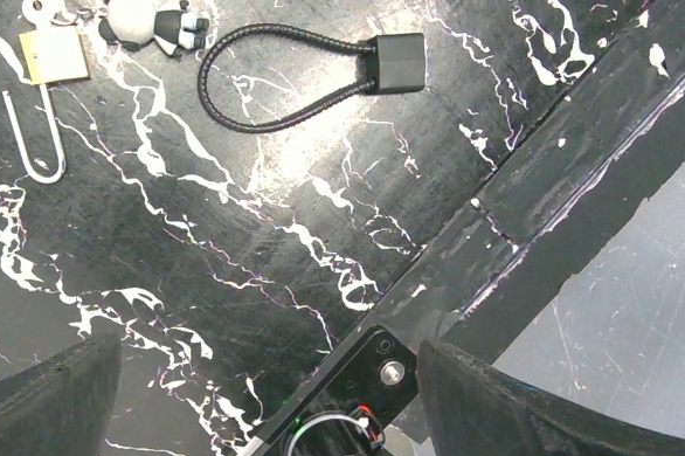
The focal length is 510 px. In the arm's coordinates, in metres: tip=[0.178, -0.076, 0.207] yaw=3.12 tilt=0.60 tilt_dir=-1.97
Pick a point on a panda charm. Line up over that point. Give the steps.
Panda charm: pixel (136, 22)
Going straight down, the gripper lands at: (196, 221)
Error right in the image ≈ -0.029 m
Error up in the image ≈ 0.112 m
Image right, in the arm's axes = (cos(yaw), sin(yaw)) = (cos(3.12), sin(3.12)) = (-1.000, 0.022)
Image up, in the arm's axes = (-sin(yaw), cos(yaw)) = (-0.022, -1.000)
Move = error right × image right + error up × image up = -0.029 × (-1.000, 0.022) + 0.112 × (-0.022, -1.000) = (0.027, -0.113) m
New position = tip + move = (0.178, -0.076) + (0.027, -0.113) = (0.205, -0.189) m
Length of the move = √(0.027² + (-0.113)²) = 0.116 m
Lined up before the move (within 0.02 m)? 0.116 ≥ 0.02, so no
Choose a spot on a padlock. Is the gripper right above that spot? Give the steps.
Padlock: pixel (50, 43)
Going straight down, the gripper lands at: (196, 221)
Error right in the image ≈ -0.074 m
Error up in the image ≈ 0.101 m
Image right, in the arm's axes = (cos(yaw), sin(yaw)) = (cos(3.12), sin(3.12)) = (-1.000, 0.022)
Image up, in the arm's axes = (-sin(yaw), cos(yaw)) = (-0.022, -1.000)
Move = error right × image right + error up × image up = -0.074 × (-1.000, 0.022) + 0.101 × (-0.022, -1.000) = (0.072, -0.103) m
New position = tip + move = (0.178, -0.076) + (0.072, -0.103) = (0.250, -0.179) m
Length of the move = √(0.072² + (-0.103)²) = 0.126 m
Lined up (within 0.02 m)? 0.126 ≥ 0.02, so no
